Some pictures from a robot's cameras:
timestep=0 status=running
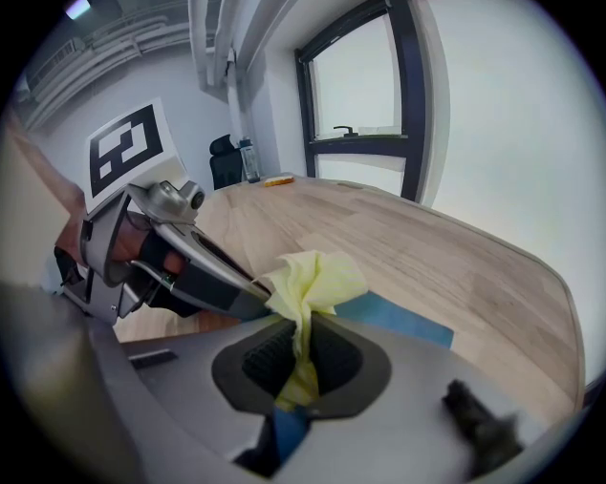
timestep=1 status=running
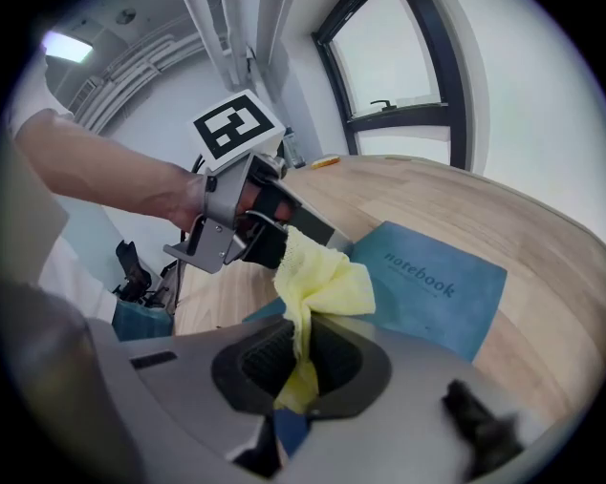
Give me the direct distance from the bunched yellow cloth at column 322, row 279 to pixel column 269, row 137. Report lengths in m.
0.112 m
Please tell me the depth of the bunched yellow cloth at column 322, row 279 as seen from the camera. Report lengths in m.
0.107 m
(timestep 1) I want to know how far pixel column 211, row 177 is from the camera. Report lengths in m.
0.085 m
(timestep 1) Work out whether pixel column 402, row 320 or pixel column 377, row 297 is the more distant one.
pixel column 377, row 297
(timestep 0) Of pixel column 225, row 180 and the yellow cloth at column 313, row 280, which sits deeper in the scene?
pixel column 225, row 180
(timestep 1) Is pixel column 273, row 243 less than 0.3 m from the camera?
yes
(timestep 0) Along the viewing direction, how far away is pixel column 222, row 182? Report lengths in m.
1.469 m
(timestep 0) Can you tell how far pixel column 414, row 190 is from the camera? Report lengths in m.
0.526 m
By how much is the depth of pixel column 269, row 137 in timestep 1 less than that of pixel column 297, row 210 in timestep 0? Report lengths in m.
0.246 m
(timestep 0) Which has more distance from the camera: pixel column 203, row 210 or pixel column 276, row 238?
pixel column 203, row 210
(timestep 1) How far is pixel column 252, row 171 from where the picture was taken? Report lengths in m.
0.099 m
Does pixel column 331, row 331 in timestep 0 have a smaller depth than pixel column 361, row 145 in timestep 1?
yes
